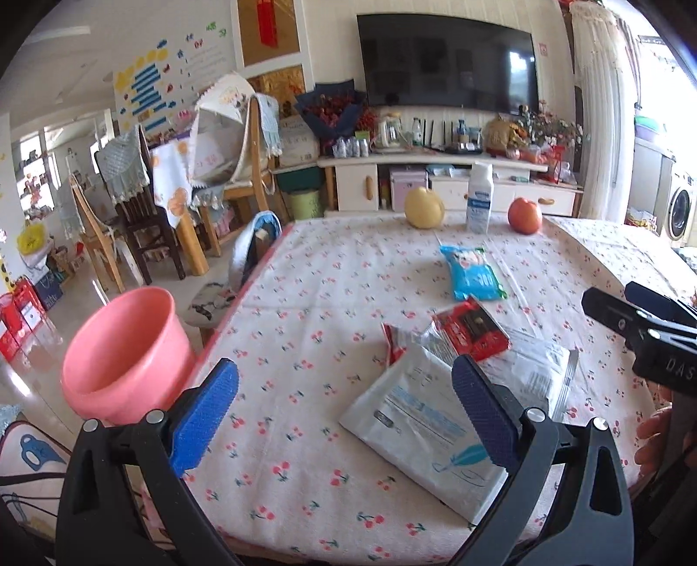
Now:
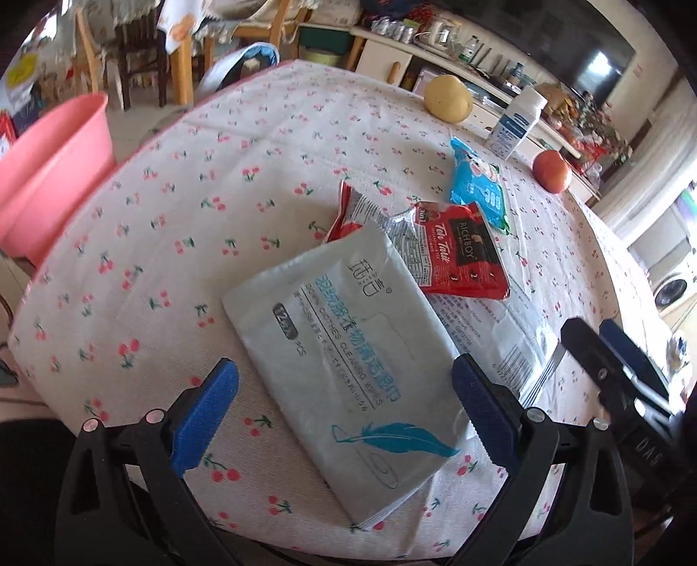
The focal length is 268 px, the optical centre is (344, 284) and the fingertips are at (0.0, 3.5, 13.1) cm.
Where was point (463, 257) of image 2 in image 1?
[474, 336]
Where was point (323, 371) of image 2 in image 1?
[415, 436]
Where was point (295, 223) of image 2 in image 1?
[364, 361]
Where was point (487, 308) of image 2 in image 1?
[503, 359]
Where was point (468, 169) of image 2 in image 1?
[460, 266]
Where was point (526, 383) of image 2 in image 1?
[550, 390]
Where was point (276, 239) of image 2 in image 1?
[356, 375]
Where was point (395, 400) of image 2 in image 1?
[464, 435]
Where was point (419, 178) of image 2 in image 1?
[429, 292]
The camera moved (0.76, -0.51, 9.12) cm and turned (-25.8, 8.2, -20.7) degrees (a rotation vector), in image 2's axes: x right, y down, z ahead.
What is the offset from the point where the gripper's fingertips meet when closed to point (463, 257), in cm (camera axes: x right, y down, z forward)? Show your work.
Match in image 1: (474, 336)
Lens distortion: too large to triangulate
Depth ~ 15.3 cm
Right of the camera ~ 7.3 cm
Down from the camera ~ -1.6 cm
Offset = (right, down, depth) - fingertips = (7.3, -1.6, 15.3) - (0.0, 3.5, 13.1) = (7.3, -5.1, 2.2) cm
Between the fingers? no
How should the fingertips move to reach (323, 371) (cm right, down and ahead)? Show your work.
Match in image 1: (415, 436)
Lens distortion: too large to triangulate
Depth ~ 11.9 cm
Right of the camera ~ -1.0 cm
Down from the camera ~ 4.0 cm
Offset = (right, down, depth) - fingertips = (-1.0, 4.0, 11.9) - (0.0, 3.5, 13.1) = (-1.0, 0.5, -1.2) cm
Between the fingers? yes
